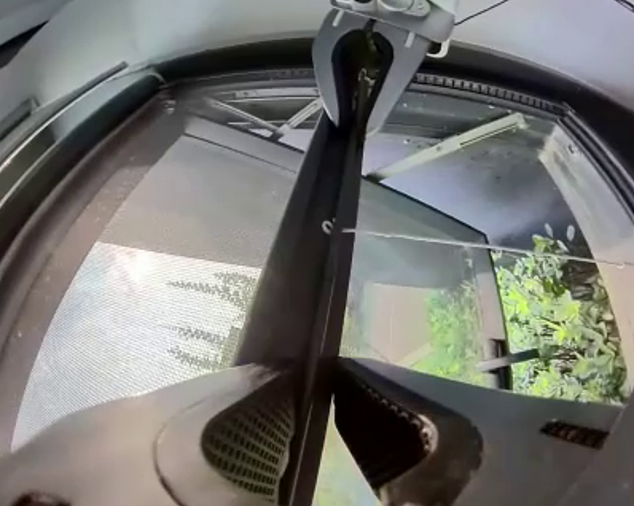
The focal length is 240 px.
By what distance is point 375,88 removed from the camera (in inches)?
7.02

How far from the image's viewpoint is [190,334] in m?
0.279

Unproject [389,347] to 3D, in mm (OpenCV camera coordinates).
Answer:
(120, 159, 378)

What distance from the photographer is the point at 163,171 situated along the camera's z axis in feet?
1.220

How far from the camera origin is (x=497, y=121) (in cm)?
33.7

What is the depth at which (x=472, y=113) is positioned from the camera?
1.117ft

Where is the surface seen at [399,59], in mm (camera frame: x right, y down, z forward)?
(68, -159, 158)

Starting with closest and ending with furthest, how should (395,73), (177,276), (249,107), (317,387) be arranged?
(317,387), (395,73), (177,276), (249,107)

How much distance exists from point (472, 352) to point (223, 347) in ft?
1.524

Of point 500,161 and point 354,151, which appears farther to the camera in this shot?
point 500,161

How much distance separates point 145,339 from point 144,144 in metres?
0.318

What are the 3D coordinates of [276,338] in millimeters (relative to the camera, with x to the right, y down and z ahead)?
(-20, 41, 112)

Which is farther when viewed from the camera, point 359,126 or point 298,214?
point 359,126

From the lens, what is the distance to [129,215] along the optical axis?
0.314 meters

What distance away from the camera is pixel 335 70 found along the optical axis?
7.16 inches

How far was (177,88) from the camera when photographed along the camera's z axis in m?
0.367

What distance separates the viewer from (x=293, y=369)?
0.331 ft

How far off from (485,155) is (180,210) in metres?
0.608

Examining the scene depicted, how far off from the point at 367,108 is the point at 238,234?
272 mm

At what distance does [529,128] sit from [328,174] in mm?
462

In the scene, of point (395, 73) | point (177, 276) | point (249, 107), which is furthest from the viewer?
point (249, 107)

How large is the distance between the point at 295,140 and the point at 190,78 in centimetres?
24.3
